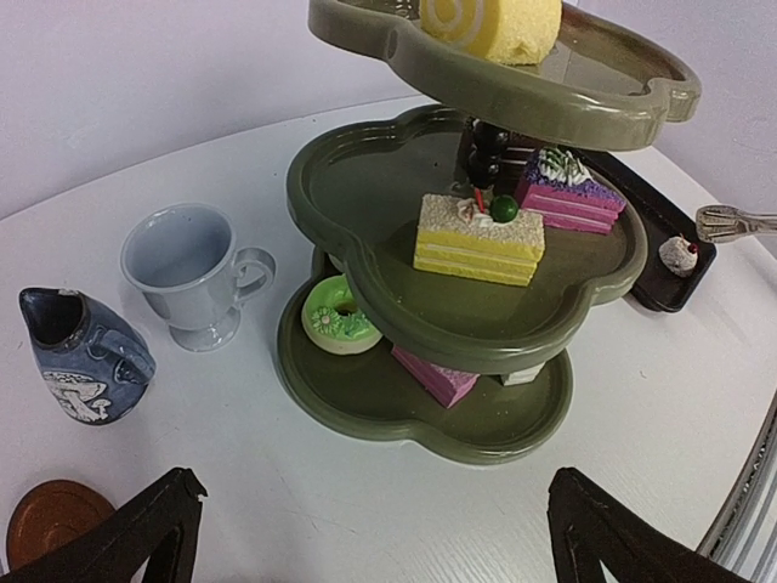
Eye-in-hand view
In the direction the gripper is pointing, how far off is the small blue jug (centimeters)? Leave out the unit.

12.9

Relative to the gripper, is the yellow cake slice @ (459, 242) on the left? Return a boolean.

False

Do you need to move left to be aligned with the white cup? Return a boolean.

True

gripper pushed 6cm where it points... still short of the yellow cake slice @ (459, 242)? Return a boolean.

True

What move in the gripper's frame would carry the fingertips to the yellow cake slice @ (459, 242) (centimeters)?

4.1 to the right; 2.1 up; 12.9 forward

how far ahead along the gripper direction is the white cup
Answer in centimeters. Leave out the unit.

22.8

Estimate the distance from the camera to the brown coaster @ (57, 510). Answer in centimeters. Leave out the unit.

20.8

